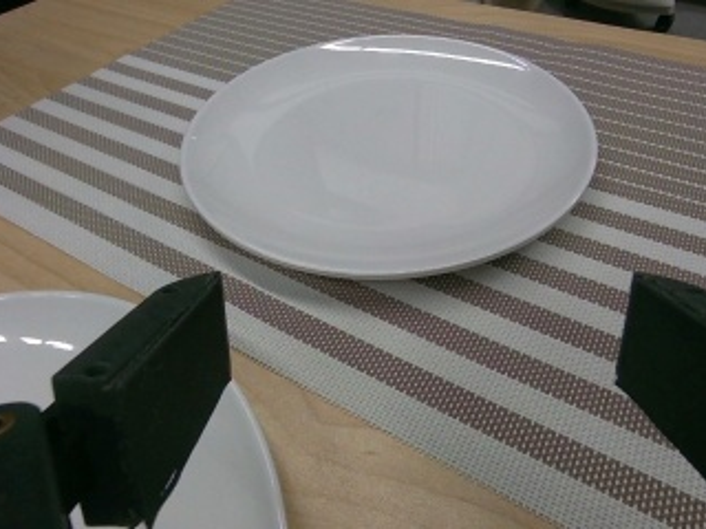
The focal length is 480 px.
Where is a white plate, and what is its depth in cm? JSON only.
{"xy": [391, 153], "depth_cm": 24.9}
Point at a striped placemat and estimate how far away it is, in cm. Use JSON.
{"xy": [466, 355], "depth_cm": 17.2}
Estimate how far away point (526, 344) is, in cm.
17.4
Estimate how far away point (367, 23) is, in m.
0.366
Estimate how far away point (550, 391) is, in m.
0.161
